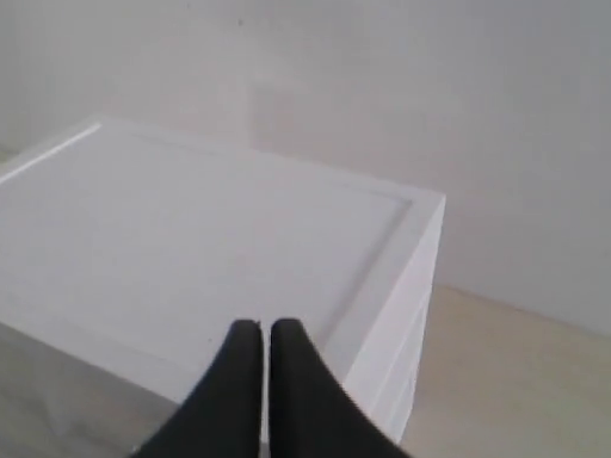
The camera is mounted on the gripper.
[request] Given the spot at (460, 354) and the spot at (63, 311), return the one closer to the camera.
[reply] spot at (63, 311)
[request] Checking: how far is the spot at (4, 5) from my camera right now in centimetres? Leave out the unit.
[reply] 84
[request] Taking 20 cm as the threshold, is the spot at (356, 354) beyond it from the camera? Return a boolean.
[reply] true
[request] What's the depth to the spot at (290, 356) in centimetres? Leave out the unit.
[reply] 10
